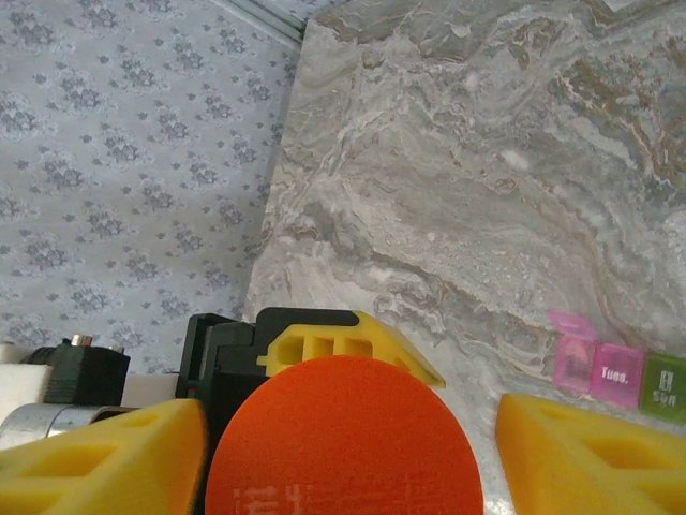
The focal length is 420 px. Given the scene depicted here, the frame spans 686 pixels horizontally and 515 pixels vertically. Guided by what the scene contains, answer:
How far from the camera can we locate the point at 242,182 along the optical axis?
0.763 meters

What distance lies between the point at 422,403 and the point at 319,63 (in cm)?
68.1

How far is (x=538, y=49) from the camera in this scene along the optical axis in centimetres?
39.7

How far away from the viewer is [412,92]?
51.1 centimetres

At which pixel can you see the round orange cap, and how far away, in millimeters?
(343, 440), 81 millimeters

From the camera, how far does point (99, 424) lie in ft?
0.255

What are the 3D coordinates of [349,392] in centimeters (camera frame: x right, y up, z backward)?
(0.1, -2.7, -8.4)

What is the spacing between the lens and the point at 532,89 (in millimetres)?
395

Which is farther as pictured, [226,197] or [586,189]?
[226,197]

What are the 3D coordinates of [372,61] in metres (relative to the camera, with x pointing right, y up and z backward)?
(0.039, 0.271, -0.575)

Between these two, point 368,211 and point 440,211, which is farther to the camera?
point 368,211

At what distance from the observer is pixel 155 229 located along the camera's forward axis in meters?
0.676

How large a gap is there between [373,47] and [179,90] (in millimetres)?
320

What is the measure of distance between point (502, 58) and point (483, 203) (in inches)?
5.97

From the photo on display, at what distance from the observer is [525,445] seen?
8.0 cm

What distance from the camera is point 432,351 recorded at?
0.434 m

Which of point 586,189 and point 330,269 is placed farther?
point 330,269

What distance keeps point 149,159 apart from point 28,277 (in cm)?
23.9
